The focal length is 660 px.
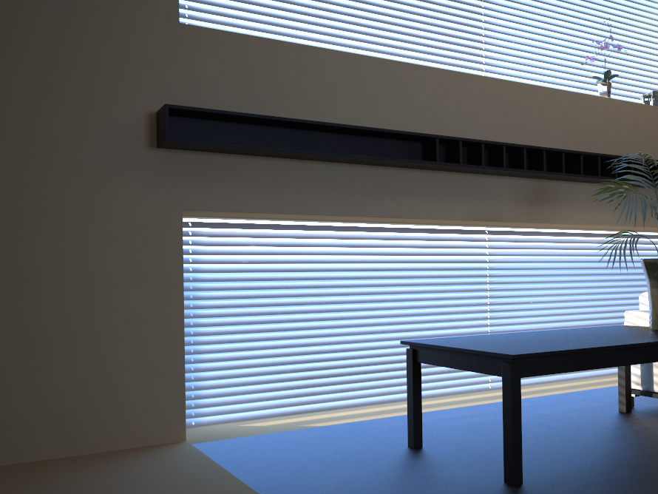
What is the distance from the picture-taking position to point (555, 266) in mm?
5981

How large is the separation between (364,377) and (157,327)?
1.76m

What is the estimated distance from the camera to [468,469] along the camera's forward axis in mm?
3215

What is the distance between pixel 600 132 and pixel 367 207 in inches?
99.9

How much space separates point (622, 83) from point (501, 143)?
2.36 m

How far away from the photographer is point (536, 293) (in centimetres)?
585

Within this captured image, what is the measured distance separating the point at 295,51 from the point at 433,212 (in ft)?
5.00

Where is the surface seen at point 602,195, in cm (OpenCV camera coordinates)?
(241, -45, 579)

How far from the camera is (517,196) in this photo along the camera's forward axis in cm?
531

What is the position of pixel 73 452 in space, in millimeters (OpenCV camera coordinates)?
(-1427, 1146, 3618)

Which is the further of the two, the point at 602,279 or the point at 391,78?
the point at 602,279

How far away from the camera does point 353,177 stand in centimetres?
458

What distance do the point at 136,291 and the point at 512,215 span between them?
3.02 meters

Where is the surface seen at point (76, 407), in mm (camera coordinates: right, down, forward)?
(-1415, 897, 3641)

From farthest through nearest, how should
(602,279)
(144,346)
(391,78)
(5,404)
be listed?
(602,279), (391,78), (144,346), (5,404)

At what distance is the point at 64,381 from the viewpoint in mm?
3619

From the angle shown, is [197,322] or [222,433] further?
[197,322]

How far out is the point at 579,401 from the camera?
16.3ft

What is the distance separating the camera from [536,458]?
3.39 m

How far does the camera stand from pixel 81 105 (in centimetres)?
375

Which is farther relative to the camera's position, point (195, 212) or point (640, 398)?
point (640, 398)

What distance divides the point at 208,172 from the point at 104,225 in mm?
706

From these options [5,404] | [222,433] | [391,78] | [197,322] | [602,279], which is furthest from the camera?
[602,279]
